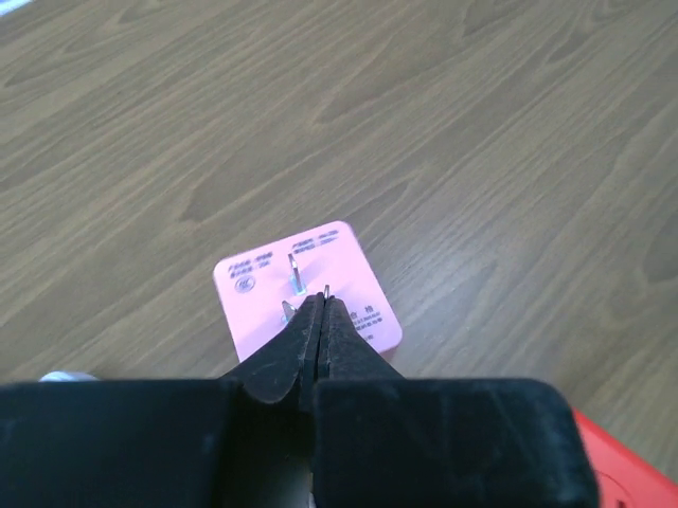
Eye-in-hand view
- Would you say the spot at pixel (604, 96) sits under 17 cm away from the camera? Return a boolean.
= false
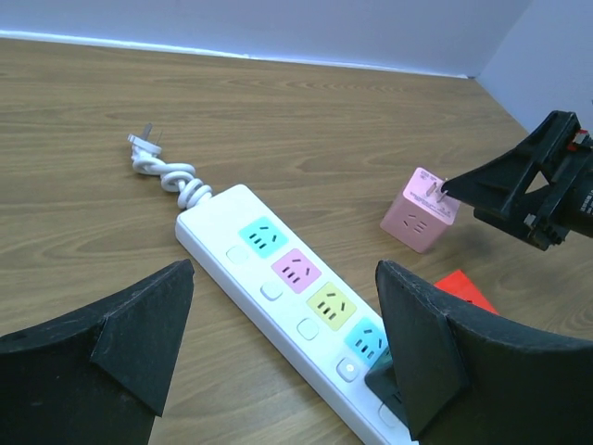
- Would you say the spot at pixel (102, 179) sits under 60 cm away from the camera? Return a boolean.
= true
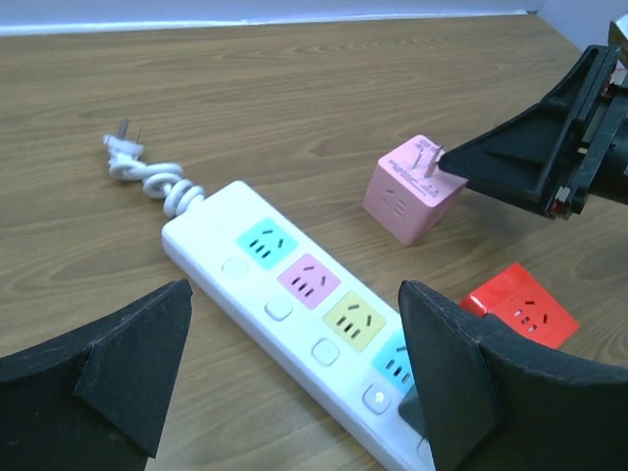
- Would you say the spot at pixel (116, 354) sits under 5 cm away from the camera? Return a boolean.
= false
